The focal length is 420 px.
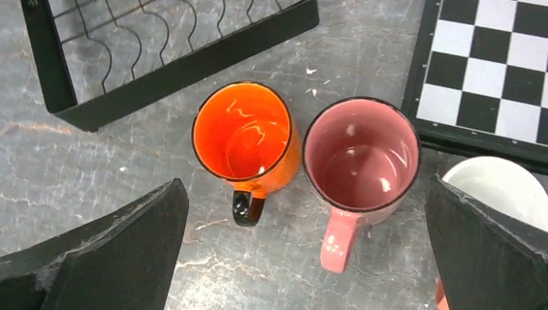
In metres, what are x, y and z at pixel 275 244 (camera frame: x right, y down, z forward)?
(0.003, 0.087, 0.412)

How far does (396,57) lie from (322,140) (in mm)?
164

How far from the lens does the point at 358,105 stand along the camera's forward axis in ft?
1.03

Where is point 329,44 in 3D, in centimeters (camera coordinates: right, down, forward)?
(6.2, -12.3, 45.6)

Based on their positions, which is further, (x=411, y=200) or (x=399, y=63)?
(x=399, y=63)

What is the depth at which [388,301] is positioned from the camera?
1.240 ft

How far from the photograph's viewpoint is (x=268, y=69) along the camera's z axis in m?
0.46

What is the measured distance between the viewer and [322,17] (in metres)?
0.47

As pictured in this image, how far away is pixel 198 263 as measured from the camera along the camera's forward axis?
0.42 meters

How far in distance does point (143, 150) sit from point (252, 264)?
0.17 metres

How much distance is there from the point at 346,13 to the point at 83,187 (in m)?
0.34

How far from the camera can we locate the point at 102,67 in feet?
1.59

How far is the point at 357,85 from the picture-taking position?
437mm

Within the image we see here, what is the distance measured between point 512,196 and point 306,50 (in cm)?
25.9

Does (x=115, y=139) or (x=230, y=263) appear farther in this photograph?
(x=115, y=139)

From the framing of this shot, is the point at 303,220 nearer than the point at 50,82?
Yes

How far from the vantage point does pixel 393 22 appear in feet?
1.47

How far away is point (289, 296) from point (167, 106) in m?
0.24

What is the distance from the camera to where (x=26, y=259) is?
85 millimetres

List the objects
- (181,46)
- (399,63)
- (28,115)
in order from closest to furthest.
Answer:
(399,63), (181,46), (28,115)

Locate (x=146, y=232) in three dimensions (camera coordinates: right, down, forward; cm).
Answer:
(-3.4, 2.1, 11.6)

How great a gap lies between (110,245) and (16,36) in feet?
1.81

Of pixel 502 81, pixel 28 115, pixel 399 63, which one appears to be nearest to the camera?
pixel 502 81
